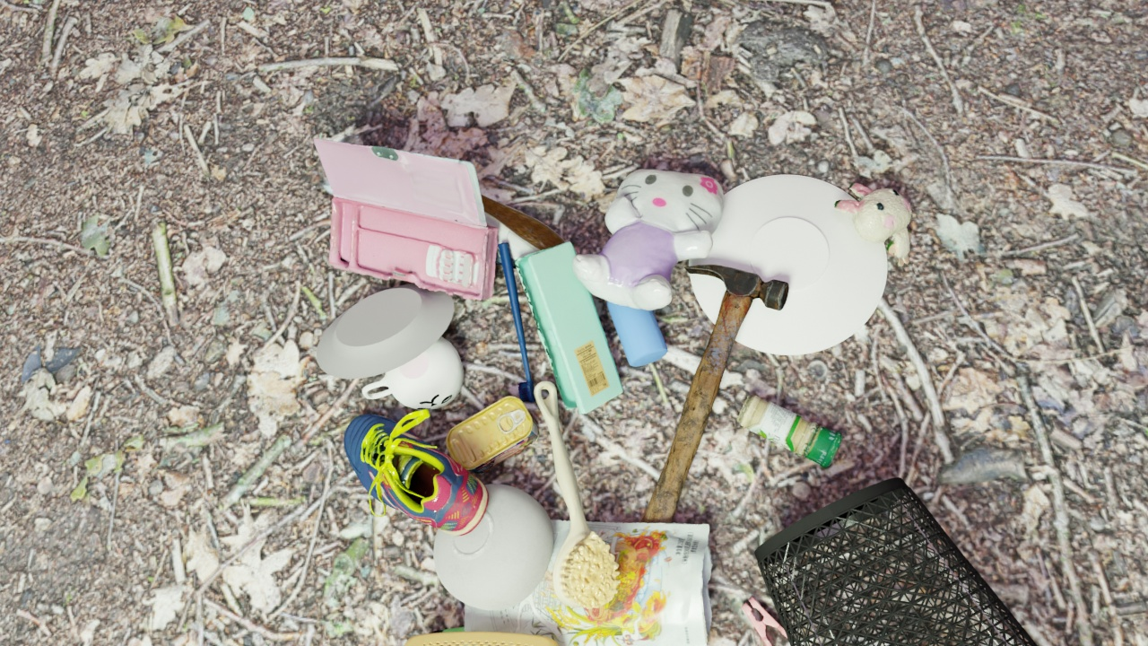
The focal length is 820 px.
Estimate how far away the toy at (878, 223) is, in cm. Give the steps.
Opposite edges: (836, 202), (910, 250)
True span across the view ≈ 10.1 cm
Apparent span = sqrt((910 - 836)^2 + (250 - 202)^2) = 88 px
Distance = focal length * true span / apparent span = 820 * 10.1 / 88 = 94.1 cm
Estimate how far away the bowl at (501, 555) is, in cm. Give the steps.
Opposite edges: (493, 484), (493, 610)
True span across the view ≈ 13.6 cm
Apparent span = 610 - 484 = 126 px
Distance = focal length * true span / apparent span = 820 * 13.6 / 126 = 88.5 cm
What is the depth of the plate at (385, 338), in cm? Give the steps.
Opposite edges: (319, 365), (452, 299)
True span across the view ≈ 17.6 cm
Apparent span = sqrt((452 - 319)^2 + (365 - 299)^2) = 148 px
Distance = focal length * true span / apparent span = 820 * 17.6 / 148 = 97.5 cm
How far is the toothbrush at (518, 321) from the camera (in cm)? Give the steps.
Opposite edges: (506, 242), (528, 402)
True span across the view ≈ 18.9 cm
Apparent span = sqrt((528 - 506)^2 + (402 - 242)^2) = 162 px
Distance = focal length * true span / apparent span = 820 * 18.9 / 162 = 95.7 cm
